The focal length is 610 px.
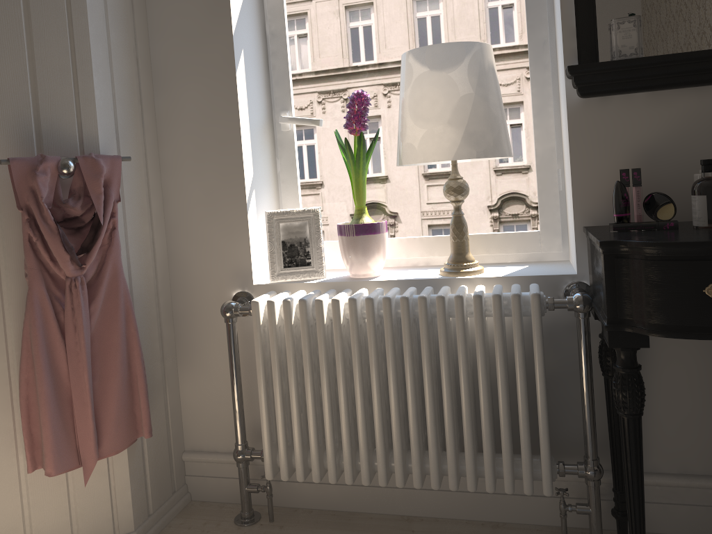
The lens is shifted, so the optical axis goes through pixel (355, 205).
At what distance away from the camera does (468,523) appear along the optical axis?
5.70ft

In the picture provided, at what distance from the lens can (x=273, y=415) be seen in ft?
5.83

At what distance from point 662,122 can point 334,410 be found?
1169 millimetres

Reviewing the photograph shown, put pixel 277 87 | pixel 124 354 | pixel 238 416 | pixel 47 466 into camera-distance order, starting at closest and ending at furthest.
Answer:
pixel 47 466 < pixel 124 354 < pixel 238 416 < pixel 277 87

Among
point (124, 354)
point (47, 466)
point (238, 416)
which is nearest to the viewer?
point (47, 466)

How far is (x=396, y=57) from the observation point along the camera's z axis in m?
2.00

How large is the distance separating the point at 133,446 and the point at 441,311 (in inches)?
37.9

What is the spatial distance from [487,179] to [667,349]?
27.5 inches

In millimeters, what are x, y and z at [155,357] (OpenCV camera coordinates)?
(-613, 464, 1874)

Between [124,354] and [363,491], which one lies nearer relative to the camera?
[124,354]

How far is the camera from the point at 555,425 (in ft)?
5.54

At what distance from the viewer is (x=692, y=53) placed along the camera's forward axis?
1493 mm

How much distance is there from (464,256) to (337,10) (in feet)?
3.02

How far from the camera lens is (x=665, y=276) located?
1.22m

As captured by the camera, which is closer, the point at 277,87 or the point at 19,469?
the point at 19,469

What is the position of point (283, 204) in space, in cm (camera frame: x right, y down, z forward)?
(-25, 0, 212)

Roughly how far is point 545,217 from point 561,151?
0.69 ft

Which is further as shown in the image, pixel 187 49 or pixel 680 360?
pixel 187 49

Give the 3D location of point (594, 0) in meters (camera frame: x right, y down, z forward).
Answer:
(0.62, -0.53, 1.59)

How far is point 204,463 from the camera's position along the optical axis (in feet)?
6.46

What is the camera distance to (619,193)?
1.50 metres

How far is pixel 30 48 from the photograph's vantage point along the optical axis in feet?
5.28

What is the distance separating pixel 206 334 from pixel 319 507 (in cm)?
63
